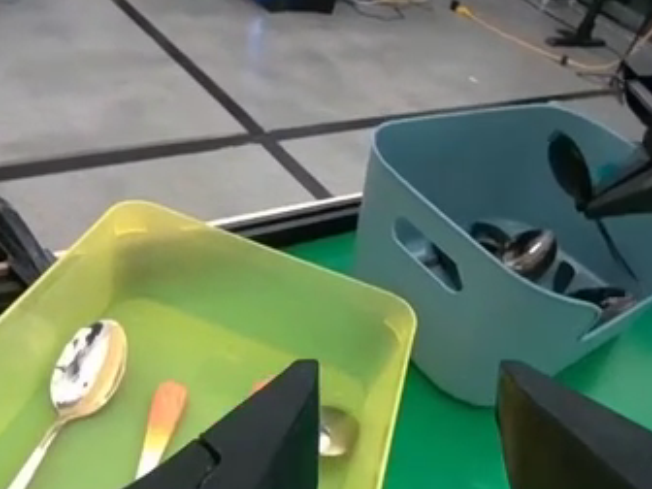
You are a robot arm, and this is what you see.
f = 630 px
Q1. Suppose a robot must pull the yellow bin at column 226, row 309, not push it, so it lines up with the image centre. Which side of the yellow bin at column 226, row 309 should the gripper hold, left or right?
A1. Right.

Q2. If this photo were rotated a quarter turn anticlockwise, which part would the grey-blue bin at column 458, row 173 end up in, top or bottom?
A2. Top.

